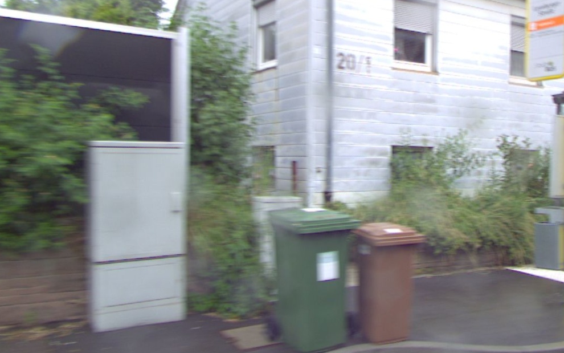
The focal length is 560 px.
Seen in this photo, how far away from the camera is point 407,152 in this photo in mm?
9756

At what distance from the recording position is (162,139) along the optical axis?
507 cm

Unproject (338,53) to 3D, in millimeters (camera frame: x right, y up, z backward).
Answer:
(907, 1862, -8784)

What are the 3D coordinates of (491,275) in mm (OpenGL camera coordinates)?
(2811, -1265, -7252)

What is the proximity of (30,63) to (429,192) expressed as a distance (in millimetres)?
5069

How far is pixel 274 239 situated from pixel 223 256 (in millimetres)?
1089

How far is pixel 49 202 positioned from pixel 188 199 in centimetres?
120

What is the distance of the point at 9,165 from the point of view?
473 centimetres

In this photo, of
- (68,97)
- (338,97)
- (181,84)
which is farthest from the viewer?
(338,97)

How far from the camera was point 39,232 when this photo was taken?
493 centimetres

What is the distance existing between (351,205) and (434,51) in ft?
11.5

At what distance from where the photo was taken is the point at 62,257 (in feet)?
16.6

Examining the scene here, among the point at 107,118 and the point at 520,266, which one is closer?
the point at 107,118

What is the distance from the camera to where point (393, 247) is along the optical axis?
4.51 metres

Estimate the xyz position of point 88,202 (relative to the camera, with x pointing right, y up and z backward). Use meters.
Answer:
(-1.60, -0.21, -4.87)

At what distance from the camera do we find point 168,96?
5749 mm

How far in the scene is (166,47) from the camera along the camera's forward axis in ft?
18.6

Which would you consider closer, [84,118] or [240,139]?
[84,118]

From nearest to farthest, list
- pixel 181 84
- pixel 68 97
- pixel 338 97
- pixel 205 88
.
pixel 68 97
pixel 181 84
pixel 205 88
pixel 338 97

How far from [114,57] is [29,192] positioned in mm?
1401

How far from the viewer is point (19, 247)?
4.86m

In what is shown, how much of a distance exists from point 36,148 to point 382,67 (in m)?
6.02

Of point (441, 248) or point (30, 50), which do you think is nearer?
point (30, 50)
